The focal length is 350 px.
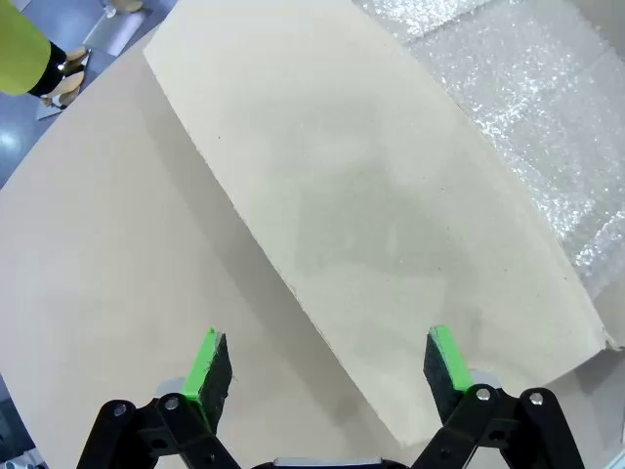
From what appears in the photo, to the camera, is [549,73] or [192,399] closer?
[192,399]

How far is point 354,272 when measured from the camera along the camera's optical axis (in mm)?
173

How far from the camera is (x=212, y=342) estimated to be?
0.418 feet

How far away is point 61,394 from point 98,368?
73mm

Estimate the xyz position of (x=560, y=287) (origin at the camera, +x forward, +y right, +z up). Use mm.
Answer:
(130, 111, -21)

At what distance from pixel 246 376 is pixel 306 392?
46mm

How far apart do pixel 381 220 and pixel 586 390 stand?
0.23 meters

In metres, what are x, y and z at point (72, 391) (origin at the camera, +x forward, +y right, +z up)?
(0.270, -0.236, -0.149)

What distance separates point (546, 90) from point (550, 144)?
4.9 centimetres

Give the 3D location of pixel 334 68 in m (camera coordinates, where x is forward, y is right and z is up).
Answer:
(0.162, 0.011, 0.085)

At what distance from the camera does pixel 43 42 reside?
110.2 centimetres

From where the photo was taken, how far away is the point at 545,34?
228 mm

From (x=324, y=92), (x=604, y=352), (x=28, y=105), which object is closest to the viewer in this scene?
(x=324, y=92)

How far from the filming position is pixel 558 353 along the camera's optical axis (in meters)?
0.13

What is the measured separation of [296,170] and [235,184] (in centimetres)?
4.0

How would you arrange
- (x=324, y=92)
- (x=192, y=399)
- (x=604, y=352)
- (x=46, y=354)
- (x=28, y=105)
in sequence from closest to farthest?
(x=192, y=399) → (x=324, y=92) → (x=604, y=352) → (x=46, y=354) → (x=28, y=105)

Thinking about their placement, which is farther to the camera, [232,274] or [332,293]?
[232,274]

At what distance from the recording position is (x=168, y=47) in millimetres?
215

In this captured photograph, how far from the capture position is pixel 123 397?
0.856 feet

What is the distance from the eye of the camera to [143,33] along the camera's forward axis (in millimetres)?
1374

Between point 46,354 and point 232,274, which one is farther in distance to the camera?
point 46,354

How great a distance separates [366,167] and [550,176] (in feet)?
0.53

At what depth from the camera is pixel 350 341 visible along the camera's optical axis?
18.0 centimetres
